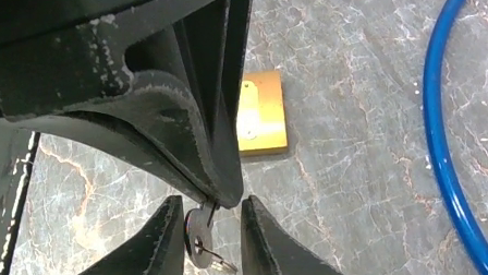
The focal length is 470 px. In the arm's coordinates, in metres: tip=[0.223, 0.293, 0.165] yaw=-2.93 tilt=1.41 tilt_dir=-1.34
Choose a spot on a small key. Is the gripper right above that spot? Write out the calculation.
Small key: pixel (198, 239)
Where the gripper would land: (212, 204)
Gap right in the image ≈ -0.006 m
Gap up in the image ≈ -0.008 m
Image right, in the arm's axes = (cos(yaw), sin(yaw)) = (cos(-2.93), sin(-2.93)) = (-0.978, -0.210)
Image up, in the arm's axes = (-sin(yaw), cos(yaw)) = (0.210, -0.978)
Move = gap right × image right + gap up × image up = -0.006 × (-0.978, -0.210) + (-0.008) × (0.210, -0.978) = (0.004, 0.009) m
Target = tip + move = (0.223, 0.293) + (0.004, 0.009) = (0.227, 0.302) m
Length of the move = √(0.004² + 0.009²) = 0.010 m
Lined up (within 0.02 m)? 0.010 < 0.02, so yes
